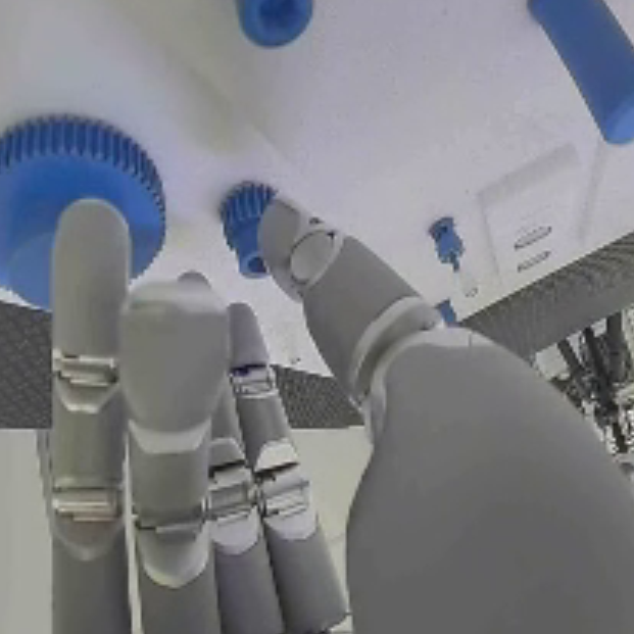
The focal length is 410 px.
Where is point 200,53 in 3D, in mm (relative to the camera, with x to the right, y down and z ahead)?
(-26, -46, 83)

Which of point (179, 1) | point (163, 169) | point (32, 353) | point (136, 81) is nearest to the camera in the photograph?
point (179, 1)

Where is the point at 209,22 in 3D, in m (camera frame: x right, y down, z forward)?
(-0.023, -0.049, 0.078)

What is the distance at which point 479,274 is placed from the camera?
0.265 meters

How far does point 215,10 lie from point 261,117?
0.032 meters

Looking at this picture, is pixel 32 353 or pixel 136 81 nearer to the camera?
pixel 136 81

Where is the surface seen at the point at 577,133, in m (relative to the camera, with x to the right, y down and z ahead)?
(0.115, -0.071, 0.159)

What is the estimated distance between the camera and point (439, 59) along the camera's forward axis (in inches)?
4.03

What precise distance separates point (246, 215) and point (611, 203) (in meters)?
0.229

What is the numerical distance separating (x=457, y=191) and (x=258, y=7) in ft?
0.458

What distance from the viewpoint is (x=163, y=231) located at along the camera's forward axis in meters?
0.127

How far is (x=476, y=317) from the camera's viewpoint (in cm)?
34.8

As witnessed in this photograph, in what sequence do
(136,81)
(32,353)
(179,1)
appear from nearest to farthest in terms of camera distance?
(179,1) → (136,81) → (32,353)

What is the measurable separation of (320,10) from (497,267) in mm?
215

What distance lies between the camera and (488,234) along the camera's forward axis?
21.9 cm

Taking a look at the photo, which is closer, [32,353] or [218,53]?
[218,53]

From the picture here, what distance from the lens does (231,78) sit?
9.2 centimetres

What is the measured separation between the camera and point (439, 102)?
0.117 meters

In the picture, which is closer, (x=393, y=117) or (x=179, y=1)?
(x=179, y=1)

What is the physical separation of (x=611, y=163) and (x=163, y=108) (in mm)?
210

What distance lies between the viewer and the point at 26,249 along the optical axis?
10.1cm

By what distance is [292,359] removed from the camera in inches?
10.88

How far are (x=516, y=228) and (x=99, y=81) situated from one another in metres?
0.209
